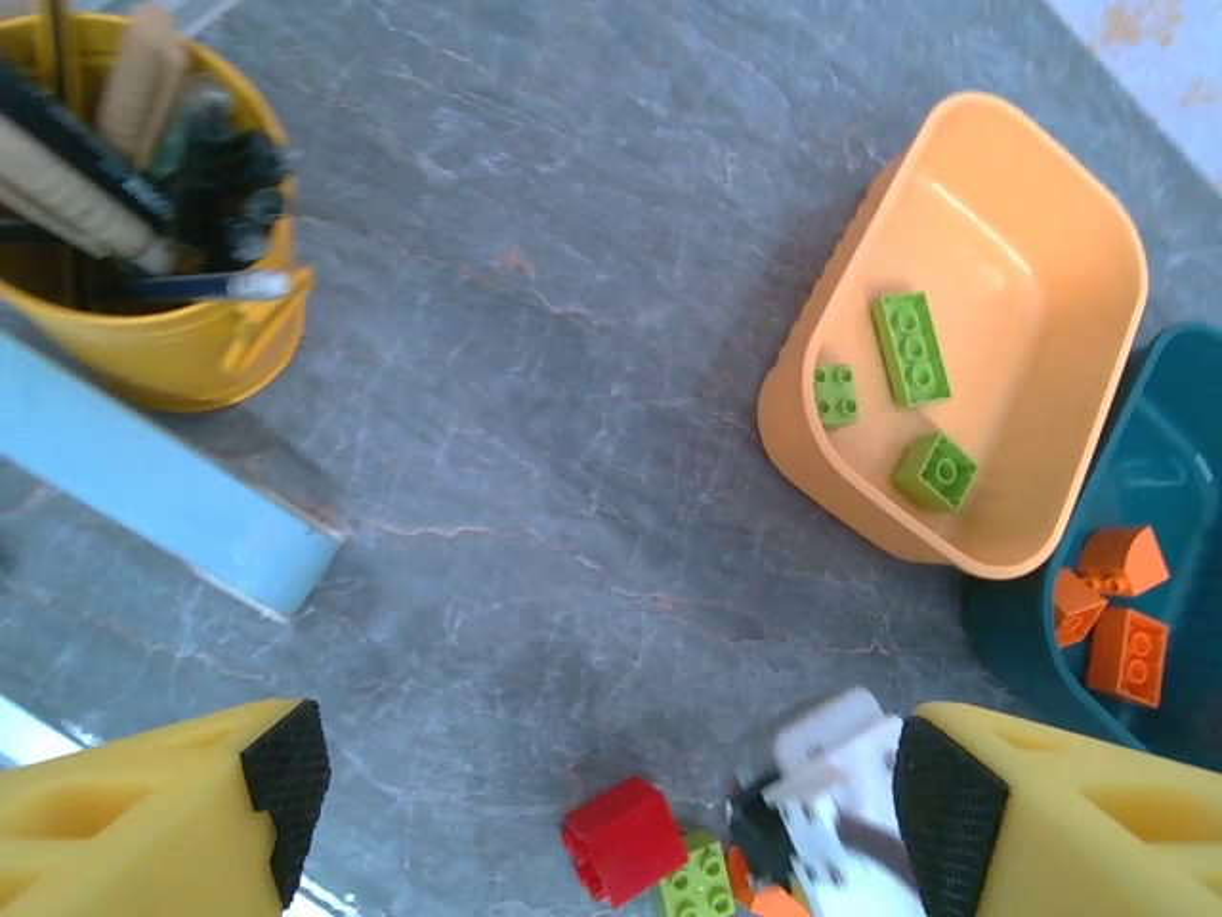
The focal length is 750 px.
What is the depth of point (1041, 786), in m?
0.068
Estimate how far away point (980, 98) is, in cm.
39.6
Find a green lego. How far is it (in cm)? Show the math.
Position in the image: (902, 316)
Opposite edges: (896, 295), (924, 404)
Size in pixels = √((924 − 896)² + (404 − 295)²) = 113 px
Actual size ≈ 6.4 cm
Depth = focal length × actual size / size in pixels = 750 × 6.4 / 113 = 42.5 cm
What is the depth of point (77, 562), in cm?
28.9
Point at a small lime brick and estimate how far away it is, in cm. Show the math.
Position in the image: (936, 476)
Opposite edges: (903, 456), (968, 488)
Size in pixels = √((968 − 903)² + (488 − 456)²) = 72 px
Actual size ≈ 3.8 cm
Depth = focal length × actual size / size in pixels = 750 × 3.8 / 72 = 39.6 cm
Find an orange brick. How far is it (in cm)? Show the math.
Position in the image: (1127, 663)
Opposite edges: (1120, 698), (1138, 612)
Size in pixels = √((1138 − 1120)² + (698 − 612)²) = 88 px
Actual size ≈ 5.2 cm
Depth = focal length × actual size / size in pixels = 750 × 5.2 / 88 = 44.3 cm
